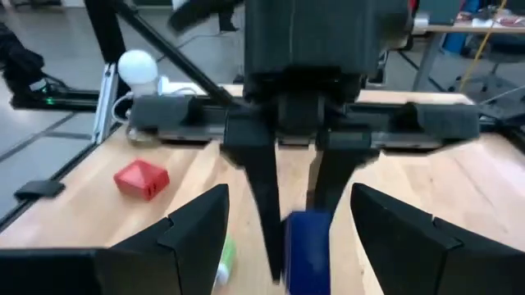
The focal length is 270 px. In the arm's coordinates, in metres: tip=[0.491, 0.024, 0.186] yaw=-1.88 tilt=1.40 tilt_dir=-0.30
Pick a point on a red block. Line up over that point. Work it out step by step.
Red block: pixel (143, 179)
Going straight down, the gripper lands at: (287, 242)
Offset right in the picture ≈ -0.174 m
Offset up in the picture ≈ 0.197 m
Picture right, in the arm's axes = (cos(yaw), sin(yaw)) = (cos(-1.88), sin(-1.88)) = (-0.304, -0.953)
Picture up, in the arm's axes = (-sin(yaw), cos(yaw)) = (0.953, -0.304)
Move = offset right * picture right + offset up * picture up = -0.174 * (-0.304, -0.953) + 0.197 * (0.953, -0.304) = (0.241, 0.106) m
Target = tip + move = (0.491, 0.024) + (0.241, 0.106) = (0.732, 0.130) m
Distance to move = sqrt(0.241^2 + 0.106^2) = 0.263 m
Lined up before the move (within 0.02 m)? 0.263 >= 0.02, so no
